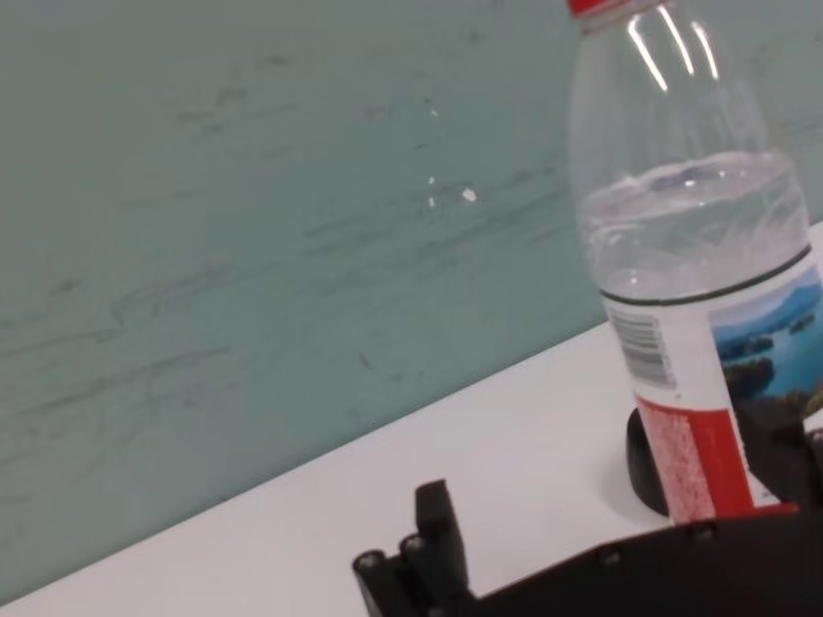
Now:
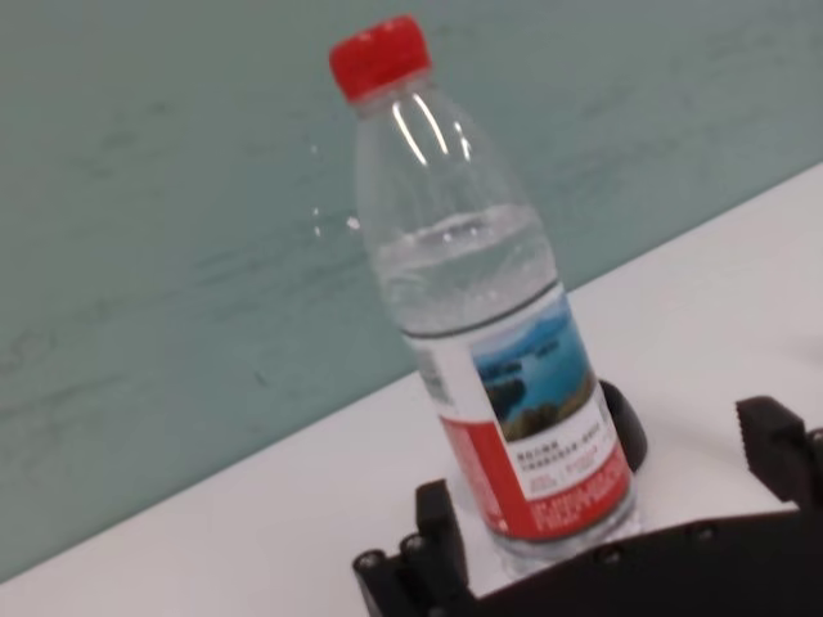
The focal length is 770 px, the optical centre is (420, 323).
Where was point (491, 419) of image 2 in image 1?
[725, 407]
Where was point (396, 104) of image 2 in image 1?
[635, 17]
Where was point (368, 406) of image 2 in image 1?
[477, 395]
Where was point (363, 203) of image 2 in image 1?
[573, 137]
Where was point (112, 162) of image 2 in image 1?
[223, 120]
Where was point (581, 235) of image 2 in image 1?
hidden
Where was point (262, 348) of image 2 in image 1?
[368, 328]
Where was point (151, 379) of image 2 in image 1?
[252, 356]
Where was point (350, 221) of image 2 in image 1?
[466, 193]
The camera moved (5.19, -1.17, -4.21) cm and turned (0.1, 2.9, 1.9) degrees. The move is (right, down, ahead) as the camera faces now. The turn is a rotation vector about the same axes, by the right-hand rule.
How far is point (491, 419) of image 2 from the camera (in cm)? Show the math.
Same point in image 1: (725, 407)
Lens distortion: small
Without the rotation = (725, 407) rotated by (-0.1, -2.9, -1.9) degrees = (683, 397)
Shift in x = 683 - 491 = 192 px
Pixels from centre = 683 - 420 = 263 px
Depth = (focal length * move right - pixels from centre * move ahead) / shift = (770 * 5.19 - 263 * (-4.21)) / 192 = (3996.3 - (-1107.23)) / 192 = 5103.53 / 192 = 26.6 cm
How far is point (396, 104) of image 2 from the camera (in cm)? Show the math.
Same point in image 1: (635, 17)
Lens distortion: small
Without the rotation = (635, 17) rotated by (-0.1, -2.9, -1.9) degrees = (583, 16)
Shift in x = 583 - 396 = 187 px
Pixels from centre = 583 - 420 = 163 px
Depth = (focal length * move right - pixels from centre * move ahead) / shift = (770 * 5.19 - 163 * (-4.21)) / 187 = (3996.3 - (-686.23)) / 187 = 4682.53 / 187 = 25.0 cm
